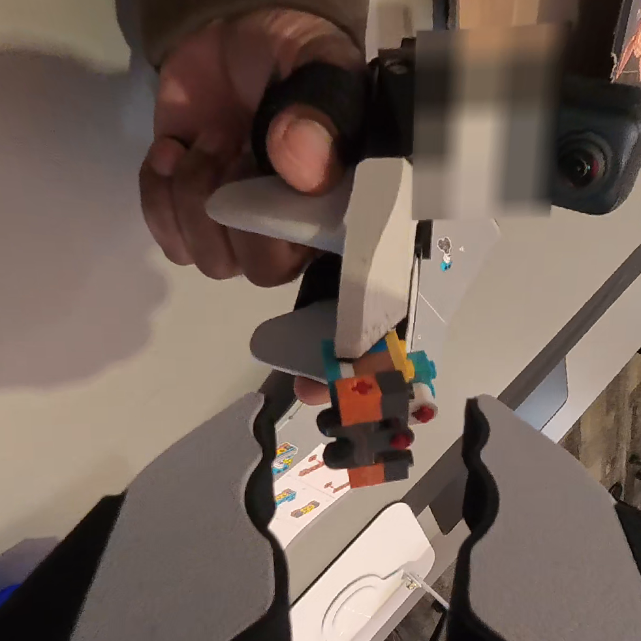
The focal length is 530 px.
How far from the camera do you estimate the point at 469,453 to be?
10.8 centimetres

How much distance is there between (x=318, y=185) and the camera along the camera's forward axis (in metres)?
0.16

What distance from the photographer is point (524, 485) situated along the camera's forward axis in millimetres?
89

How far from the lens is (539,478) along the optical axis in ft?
0.30

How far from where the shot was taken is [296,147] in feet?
0.51

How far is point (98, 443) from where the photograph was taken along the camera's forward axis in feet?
1.02

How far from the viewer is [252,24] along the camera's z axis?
212mm

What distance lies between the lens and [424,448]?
0.51m
